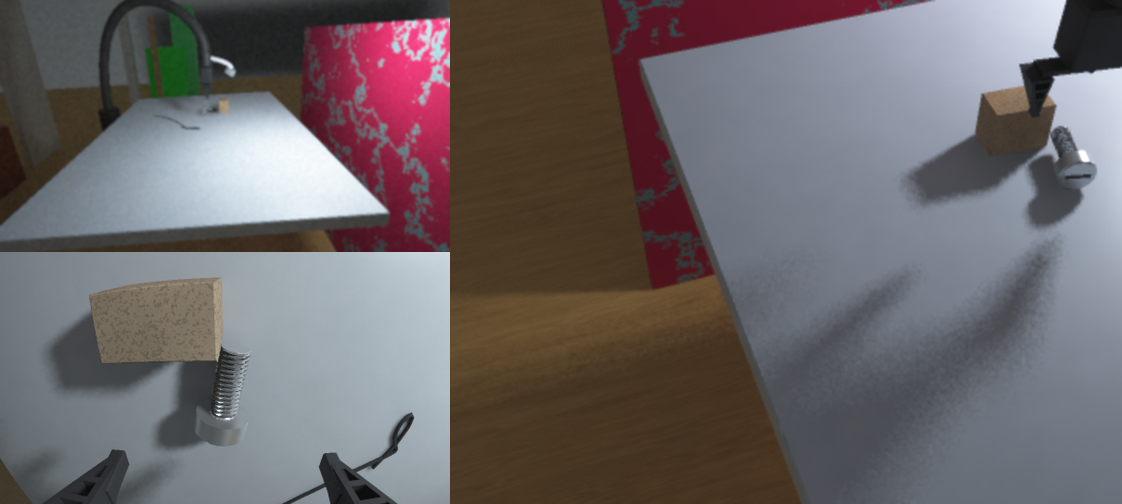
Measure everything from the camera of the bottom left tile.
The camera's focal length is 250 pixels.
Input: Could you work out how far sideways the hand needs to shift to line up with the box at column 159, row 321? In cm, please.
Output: Left 3.1 centimetres.
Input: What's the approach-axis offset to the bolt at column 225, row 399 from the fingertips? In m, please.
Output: 0.053 metres.
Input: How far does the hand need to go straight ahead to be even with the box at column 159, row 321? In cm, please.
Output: 2.9 centimetres.
